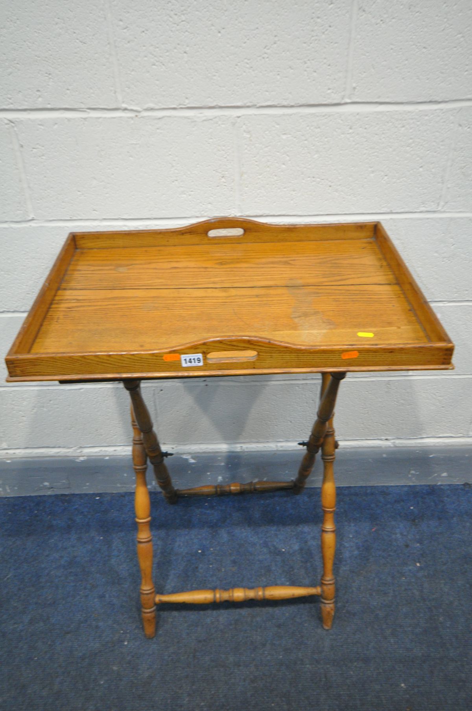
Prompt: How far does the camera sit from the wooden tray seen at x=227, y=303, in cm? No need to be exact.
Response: 132 centimetres

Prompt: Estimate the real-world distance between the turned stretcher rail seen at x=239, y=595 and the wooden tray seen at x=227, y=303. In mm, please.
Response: 640 millimetres

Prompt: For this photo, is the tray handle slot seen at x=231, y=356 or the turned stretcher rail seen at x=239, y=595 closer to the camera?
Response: the tray handle slot

